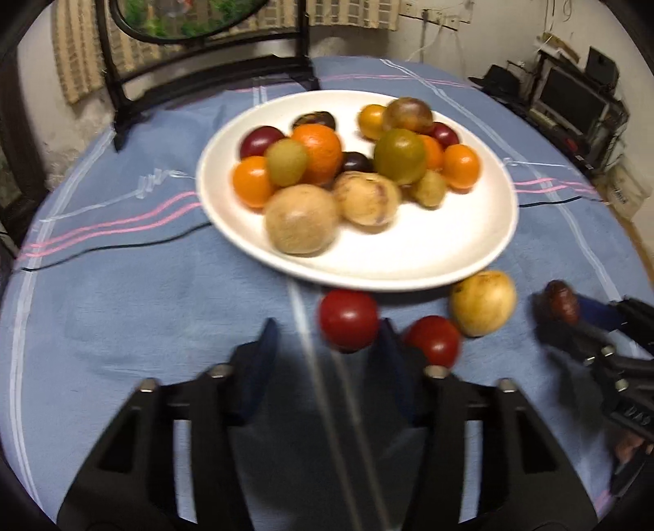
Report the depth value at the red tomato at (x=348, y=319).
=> Roughly 106 mm from the viewpoint.
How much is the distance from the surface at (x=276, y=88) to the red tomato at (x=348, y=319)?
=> About 426 mm apart.
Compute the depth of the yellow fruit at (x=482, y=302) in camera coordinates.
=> I'd estimate 107 mm.
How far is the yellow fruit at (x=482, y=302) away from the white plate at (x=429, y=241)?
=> Best guess: 63 mm.
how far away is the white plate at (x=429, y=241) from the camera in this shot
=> I'd say 160 mm.
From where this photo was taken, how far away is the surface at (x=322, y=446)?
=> Estimated at 94 mm.
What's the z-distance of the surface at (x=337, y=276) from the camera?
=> The depth is 111 mm.
